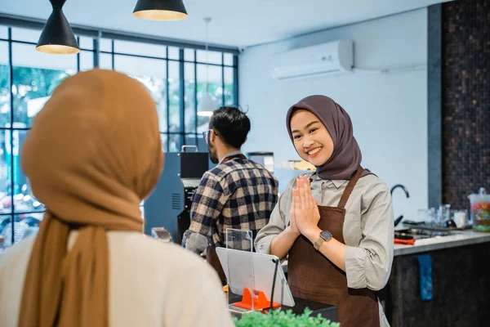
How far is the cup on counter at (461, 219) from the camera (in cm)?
485.2
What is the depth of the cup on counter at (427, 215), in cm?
492.6
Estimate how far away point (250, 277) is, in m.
1.865
